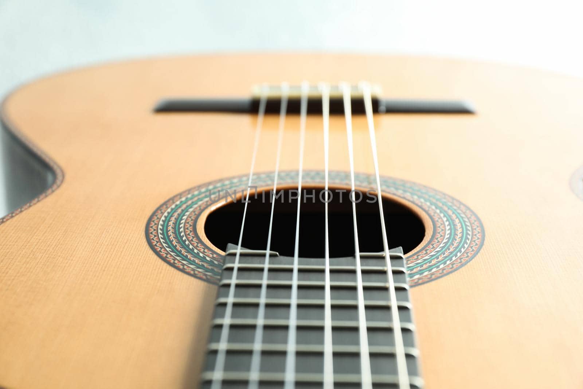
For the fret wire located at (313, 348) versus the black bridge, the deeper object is the black bridge.
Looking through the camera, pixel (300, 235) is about 41.0 cm away.
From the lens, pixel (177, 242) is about 34.2 cm away.
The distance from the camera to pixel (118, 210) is 36.8 cm.
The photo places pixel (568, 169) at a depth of 40.4 cm.
